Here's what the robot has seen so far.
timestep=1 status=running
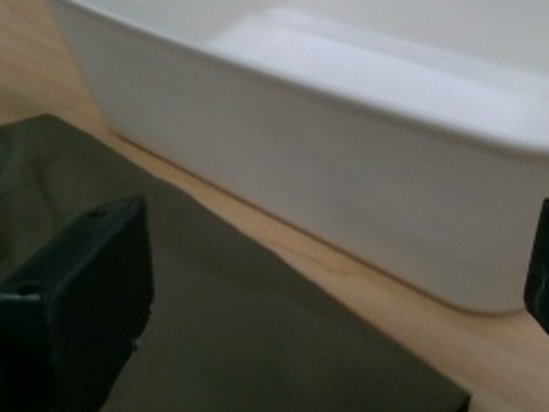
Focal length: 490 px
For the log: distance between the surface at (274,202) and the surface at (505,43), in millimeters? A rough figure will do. 188 mm
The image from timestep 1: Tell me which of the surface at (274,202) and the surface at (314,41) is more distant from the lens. the surface at (314,41)
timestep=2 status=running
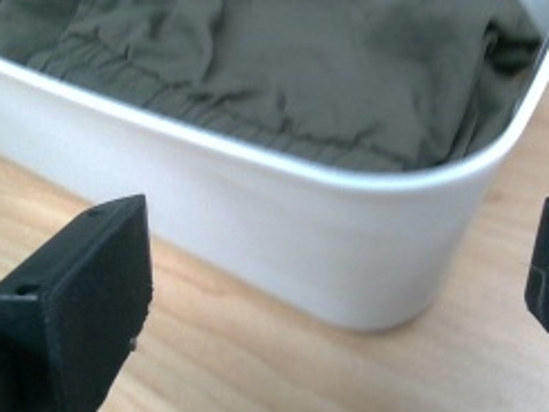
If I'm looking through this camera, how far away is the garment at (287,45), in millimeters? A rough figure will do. 268 mm
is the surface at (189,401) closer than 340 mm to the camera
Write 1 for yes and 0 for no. 1
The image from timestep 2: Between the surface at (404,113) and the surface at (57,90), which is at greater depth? the surface at (404,113)
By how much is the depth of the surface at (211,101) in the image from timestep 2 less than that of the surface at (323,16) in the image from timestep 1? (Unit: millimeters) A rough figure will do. 118 mm
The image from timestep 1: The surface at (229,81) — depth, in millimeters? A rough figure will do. 172 mm
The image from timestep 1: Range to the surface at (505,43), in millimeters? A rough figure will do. 293 mm
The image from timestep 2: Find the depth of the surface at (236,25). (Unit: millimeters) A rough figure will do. 274 mm
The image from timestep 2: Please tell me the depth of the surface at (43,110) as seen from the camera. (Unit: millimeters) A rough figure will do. 155 mm
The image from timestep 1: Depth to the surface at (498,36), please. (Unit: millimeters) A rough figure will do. 294 mm
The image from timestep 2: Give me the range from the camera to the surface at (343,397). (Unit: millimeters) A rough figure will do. 164 mm
